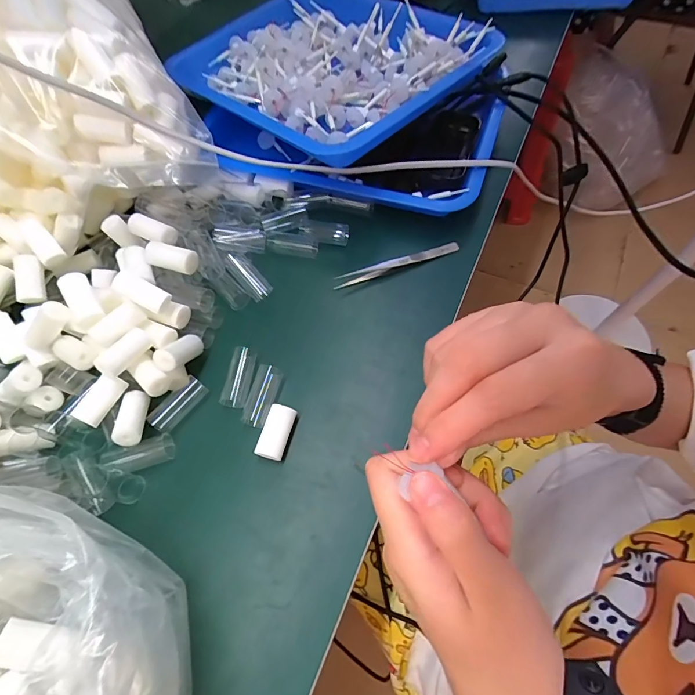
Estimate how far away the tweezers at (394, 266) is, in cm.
38.0
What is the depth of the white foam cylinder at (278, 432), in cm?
30.6
